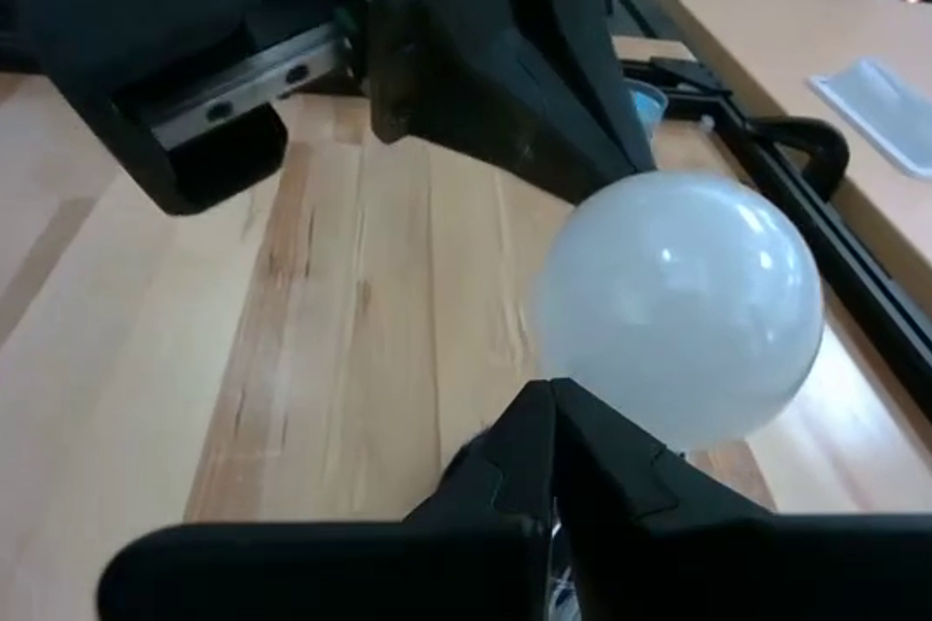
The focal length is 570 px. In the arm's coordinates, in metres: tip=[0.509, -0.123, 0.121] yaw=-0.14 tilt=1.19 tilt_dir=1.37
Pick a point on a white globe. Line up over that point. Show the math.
White globe: at (684, 307)
Going straight down, the gripper lands at: (487, 616)
Error right in the image ≈ 0.023 m
Error up in the image ≈ 0.015 m
Image right, in the arm's axes = (cos(yaw), sin(yaw)) = (cos(-0.14), sin(-0.14)) = (0.990, -0.140)
Image up, in the arm's axes = (-sin(yaw), cos(yaw)) = (0.140, 0.990)
Move = error right * image right + error up * image up = 0.023 * (0.990, -0.140) + 0.015 * (0.140, 0.990) = (0.025, 0.012) m
Target = tip + move = (0.509, -0.123) + (0.025, 0.012) = (0.534, -0.111) m
Length of the move = sqrt(0.025^2 + 0.012^2) = 0.028 m
Lined up to begin with (within 0.02 m)? 0.028 >= 0.02, so no
